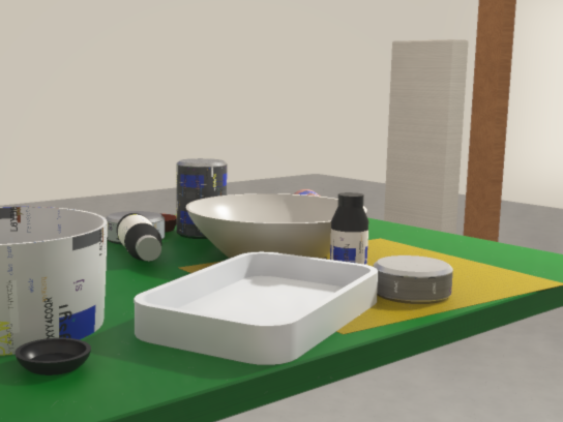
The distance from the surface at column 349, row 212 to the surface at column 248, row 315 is 21.5 centimetres.
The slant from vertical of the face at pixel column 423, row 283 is 0°.
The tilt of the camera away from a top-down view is 80°.
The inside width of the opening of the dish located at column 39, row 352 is 5.4 centimetres.
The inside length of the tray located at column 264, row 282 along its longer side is 23.9 centimetres.
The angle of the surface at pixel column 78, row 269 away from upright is 3°.
